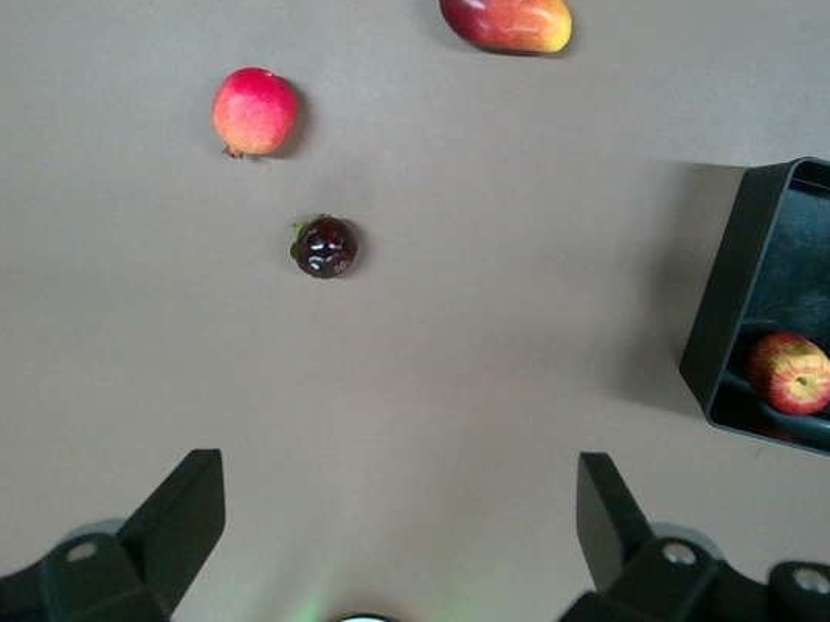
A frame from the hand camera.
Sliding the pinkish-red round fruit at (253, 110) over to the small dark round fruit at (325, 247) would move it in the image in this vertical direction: down.
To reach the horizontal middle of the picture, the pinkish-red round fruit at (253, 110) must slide right.
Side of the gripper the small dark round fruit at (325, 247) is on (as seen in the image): left
